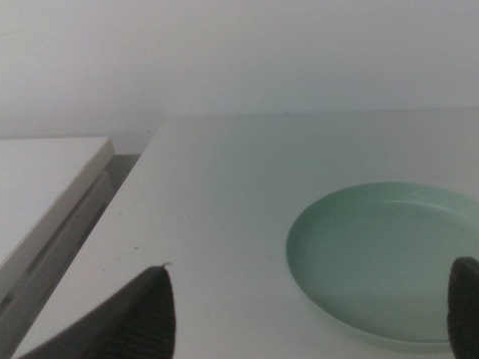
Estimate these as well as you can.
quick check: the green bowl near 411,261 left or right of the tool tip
right
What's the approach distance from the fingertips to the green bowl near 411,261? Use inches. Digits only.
8.7
